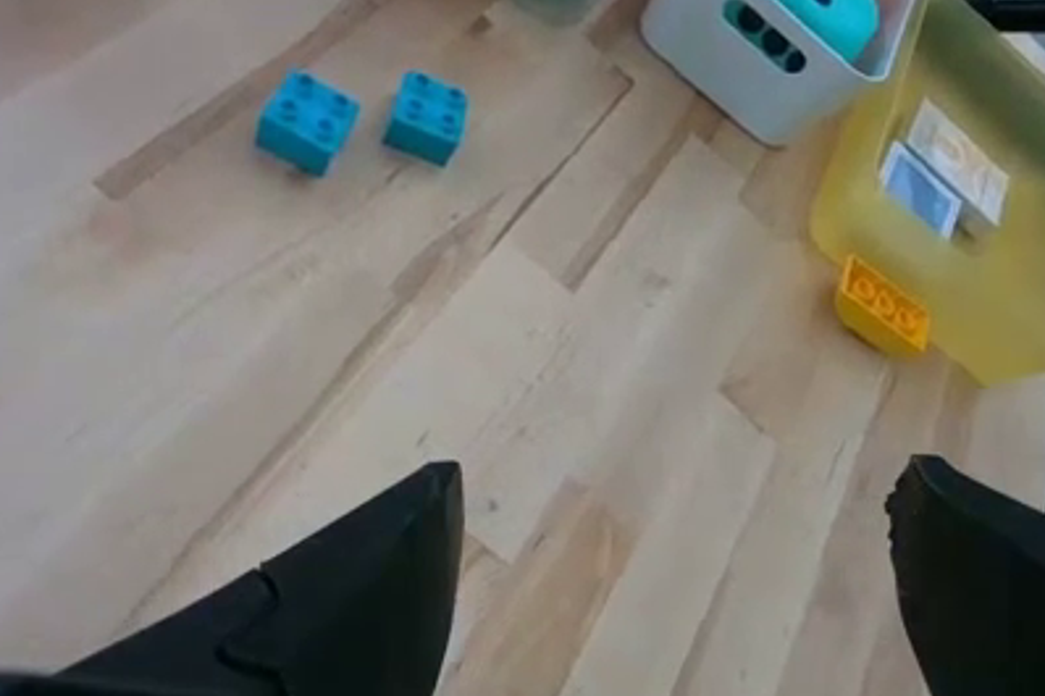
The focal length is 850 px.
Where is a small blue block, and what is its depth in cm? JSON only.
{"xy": [308, 116], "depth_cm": 35.9}
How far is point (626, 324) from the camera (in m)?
0.42
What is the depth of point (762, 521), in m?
0.41
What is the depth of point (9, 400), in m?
0.28
